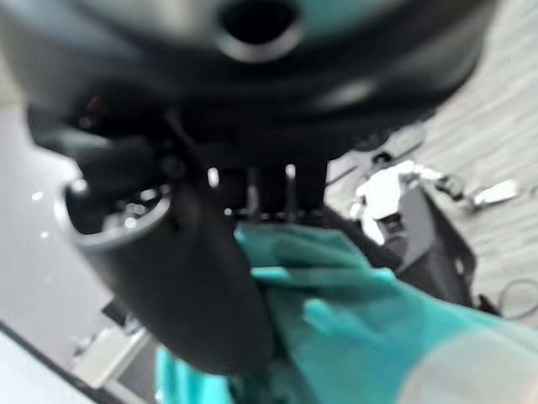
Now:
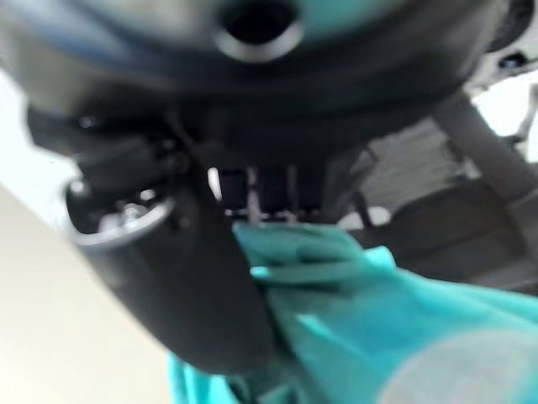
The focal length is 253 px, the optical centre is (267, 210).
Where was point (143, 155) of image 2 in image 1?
on the gripper
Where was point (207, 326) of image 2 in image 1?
on the gripper
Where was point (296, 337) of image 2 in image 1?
moved
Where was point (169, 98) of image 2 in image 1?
on the gripper
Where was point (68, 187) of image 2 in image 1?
on the gripper
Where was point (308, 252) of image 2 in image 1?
moved
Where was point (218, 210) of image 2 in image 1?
on the gripper
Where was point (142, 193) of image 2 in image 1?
on the gripper
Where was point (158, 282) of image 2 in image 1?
on the gripper
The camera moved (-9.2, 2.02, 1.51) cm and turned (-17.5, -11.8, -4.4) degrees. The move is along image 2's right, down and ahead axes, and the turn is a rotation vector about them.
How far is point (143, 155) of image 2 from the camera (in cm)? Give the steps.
Match in image 1: it moves with the camera, so can't triangulate
Estimated depth ~ 5.5 cm
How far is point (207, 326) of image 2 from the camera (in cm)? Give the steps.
Match in image 1: it moves with the camera, so can't triangulate
Estimated depth ~ 6.2 cm
